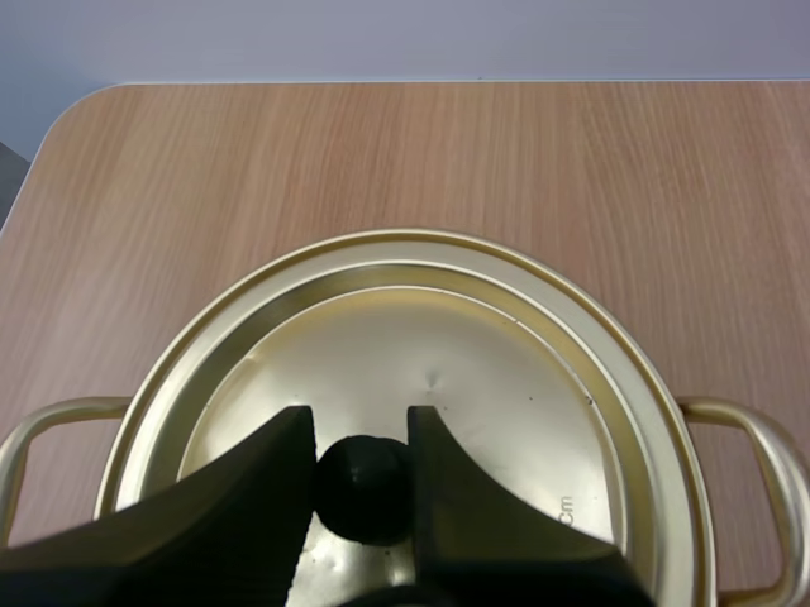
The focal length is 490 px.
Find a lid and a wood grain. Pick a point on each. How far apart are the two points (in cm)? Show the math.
Lid: at (361, 328), depth: about 15.8 cm
Wood grain: at (662, 195), depth: about 24.0 cm
Difference across the image: about 15.2 cm
Depth difference = 24.0 - 15.8 = 8.2 cm
Total distance = sqrt(difference across the image^2 + depth difference^2) = sqrt(15.2^2 + 8.2^2) = 17.3 cm
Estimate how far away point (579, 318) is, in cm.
14.3
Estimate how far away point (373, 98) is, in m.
0.282
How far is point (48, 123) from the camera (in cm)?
36.1
